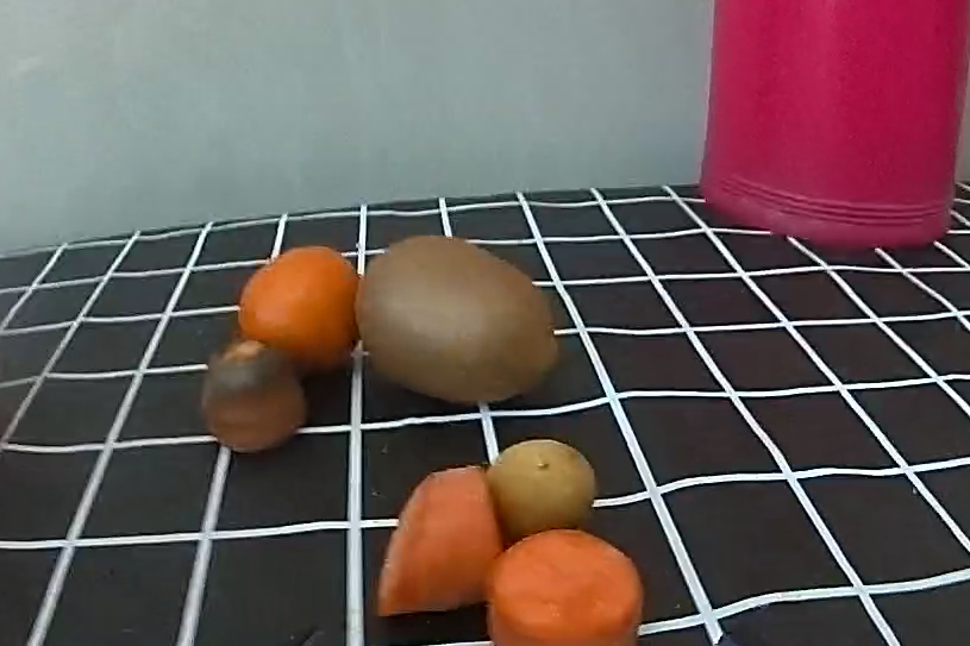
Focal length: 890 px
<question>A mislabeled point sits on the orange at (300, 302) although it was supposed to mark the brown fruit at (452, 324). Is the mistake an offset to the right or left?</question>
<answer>left</answer>
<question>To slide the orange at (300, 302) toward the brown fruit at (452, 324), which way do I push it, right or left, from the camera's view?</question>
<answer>right</answer>
